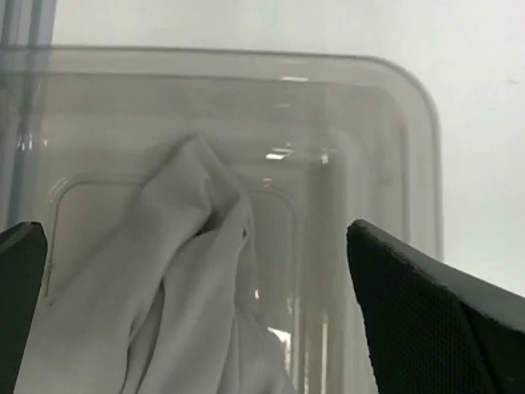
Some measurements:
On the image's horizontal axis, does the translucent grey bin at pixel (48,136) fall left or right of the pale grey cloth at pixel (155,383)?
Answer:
left
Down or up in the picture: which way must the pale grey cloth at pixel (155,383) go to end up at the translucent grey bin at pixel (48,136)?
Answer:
up
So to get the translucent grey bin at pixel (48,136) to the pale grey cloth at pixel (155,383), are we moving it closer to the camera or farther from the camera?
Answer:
closer
